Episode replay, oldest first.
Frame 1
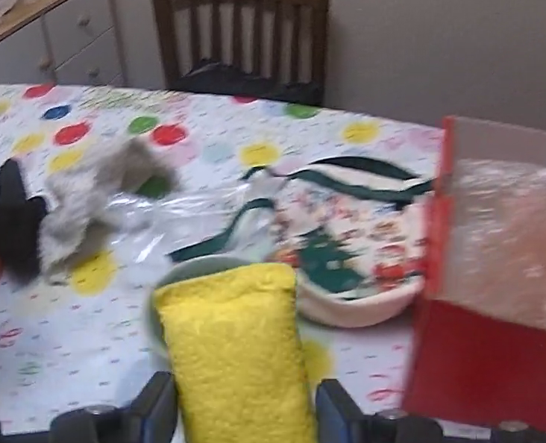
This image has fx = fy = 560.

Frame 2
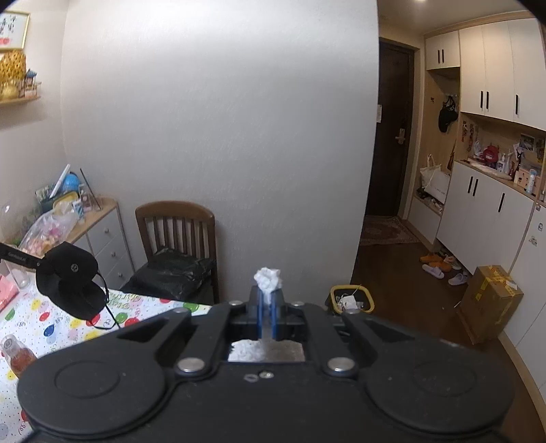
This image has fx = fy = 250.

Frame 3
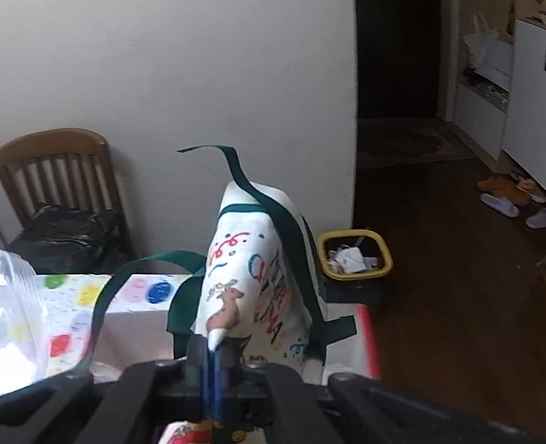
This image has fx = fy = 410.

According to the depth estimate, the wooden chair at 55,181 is 120.9 centimetres from the camera.
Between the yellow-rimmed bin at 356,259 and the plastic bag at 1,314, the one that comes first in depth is the plastic bag.
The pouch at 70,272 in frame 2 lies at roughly 27.4 centimetres from the camera.
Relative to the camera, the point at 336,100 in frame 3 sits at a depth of 118.2 centimetres.
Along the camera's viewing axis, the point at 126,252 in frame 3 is 124.1 centimetres out.
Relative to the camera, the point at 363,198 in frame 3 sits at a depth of 213.1 centimetres.
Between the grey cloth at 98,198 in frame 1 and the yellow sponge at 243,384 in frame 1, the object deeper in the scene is the grey cloth.
